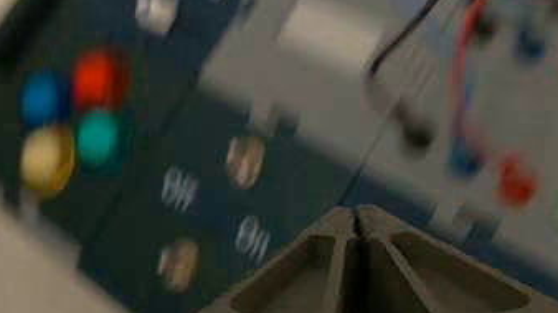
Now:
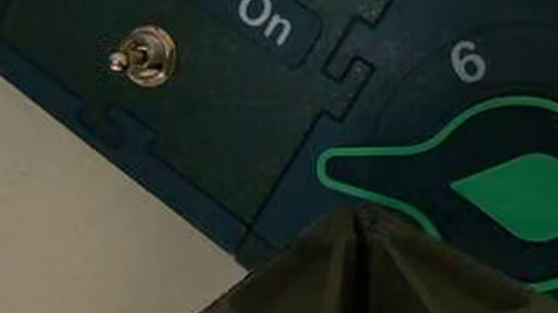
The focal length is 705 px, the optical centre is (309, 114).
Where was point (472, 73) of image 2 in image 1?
hidden
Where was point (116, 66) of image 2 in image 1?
[161, 269]
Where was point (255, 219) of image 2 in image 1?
out of view
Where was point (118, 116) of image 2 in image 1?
[159, 303]
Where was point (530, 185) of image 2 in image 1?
out of view
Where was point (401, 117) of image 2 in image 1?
hidden
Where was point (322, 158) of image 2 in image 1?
out of view
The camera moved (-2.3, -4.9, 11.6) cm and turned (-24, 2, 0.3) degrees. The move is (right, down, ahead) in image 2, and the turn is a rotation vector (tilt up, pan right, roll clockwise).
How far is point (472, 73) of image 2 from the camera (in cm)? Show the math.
Same point in image 1: hidden, so can't triangulate
Depth ≈ 16.7 cm
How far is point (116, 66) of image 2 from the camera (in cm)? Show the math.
Same point in image 1: (161, 269)
Lens distortion: small
With the camera's turn undone = (161, 269) rotated by (24, -2, -0.3) degrees = (135, -30)
Disparity in y = -30 - 66 = -96 px
Pixels from centre = -30 - 114 = -144 px
Depth = (focal length × move down - pixels from centre × move ahead) / disparity = (705 × (-4.9) - (-144) × 11.6) / (-96) = (-3454.5 - (-1670.4)) / (-96) = -1784.1 / (-96) = 18.6 cm
